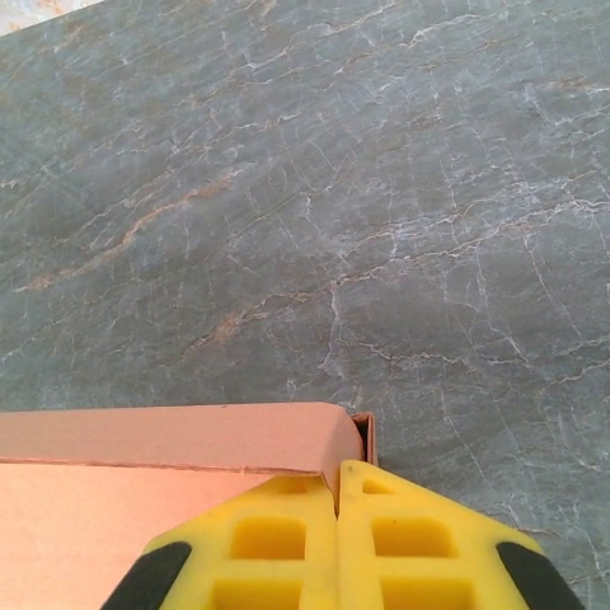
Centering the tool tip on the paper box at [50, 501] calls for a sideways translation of 5.8 cm left.
